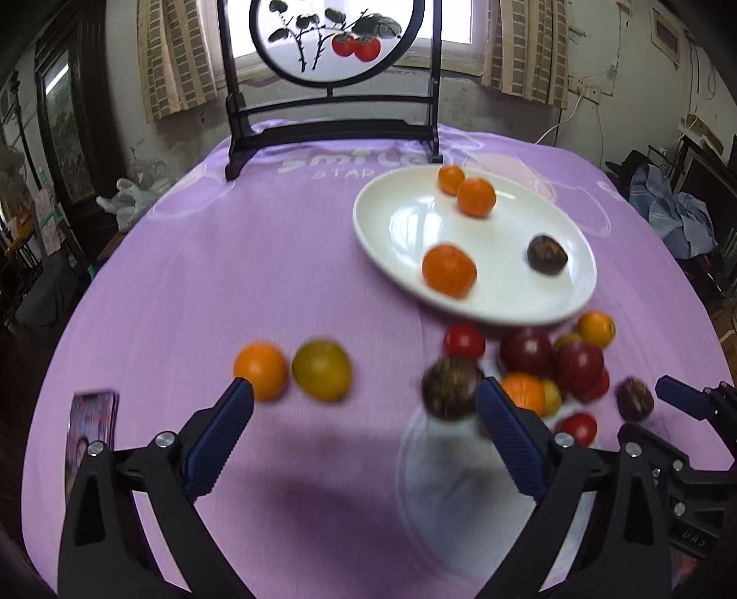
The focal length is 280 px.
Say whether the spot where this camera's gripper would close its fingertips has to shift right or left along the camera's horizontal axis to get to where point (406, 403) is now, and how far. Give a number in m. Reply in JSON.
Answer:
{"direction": "right", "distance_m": 0.028}

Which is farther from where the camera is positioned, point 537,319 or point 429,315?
point 429,315

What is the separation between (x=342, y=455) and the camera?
0.16 m

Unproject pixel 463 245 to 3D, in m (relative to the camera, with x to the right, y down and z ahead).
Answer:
(0.099, -0.058, 0.268)

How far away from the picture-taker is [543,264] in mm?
231

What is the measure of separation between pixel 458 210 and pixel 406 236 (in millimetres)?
87

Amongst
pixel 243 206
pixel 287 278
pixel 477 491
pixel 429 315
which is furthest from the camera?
pixel 243 206

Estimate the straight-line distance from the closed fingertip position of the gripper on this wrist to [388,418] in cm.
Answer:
5.8

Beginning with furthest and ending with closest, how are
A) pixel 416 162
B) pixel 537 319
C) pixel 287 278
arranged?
pixel 416 162 → pixel 287 278 → pixel 537 319

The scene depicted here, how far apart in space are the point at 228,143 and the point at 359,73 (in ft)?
1.19

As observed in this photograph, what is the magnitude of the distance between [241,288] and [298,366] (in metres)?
0.12

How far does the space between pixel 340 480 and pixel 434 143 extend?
1.480 ft

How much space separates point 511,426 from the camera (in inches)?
3.10

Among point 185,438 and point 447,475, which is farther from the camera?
point 447,475

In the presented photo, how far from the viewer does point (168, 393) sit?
176 millimetres

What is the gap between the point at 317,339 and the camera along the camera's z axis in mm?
174

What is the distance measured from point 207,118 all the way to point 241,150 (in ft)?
2.69

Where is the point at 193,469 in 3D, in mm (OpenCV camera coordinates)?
(-47, 46, 58)

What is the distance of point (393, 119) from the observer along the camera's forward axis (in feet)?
1.32

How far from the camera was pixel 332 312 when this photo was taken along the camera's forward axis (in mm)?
225

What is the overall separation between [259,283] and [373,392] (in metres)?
0.14

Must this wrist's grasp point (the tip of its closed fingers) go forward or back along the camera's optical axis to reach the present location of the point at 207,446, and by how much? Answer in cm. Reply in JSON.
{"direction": "back", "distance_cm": 6.2}

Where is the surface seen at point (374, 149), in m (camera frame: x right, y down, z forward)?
(0.018, -0.266, 0.439)

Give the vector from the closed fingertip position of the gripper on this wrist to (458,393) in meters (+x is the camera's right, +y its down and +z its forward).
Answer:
(0.055, 0.018, 0.024)

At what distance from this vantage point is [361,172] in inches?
14.68

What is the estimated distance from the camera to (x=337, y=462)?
6.01 inches

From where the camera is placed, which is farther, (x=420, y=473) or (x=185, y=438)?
(x=420, y=473)
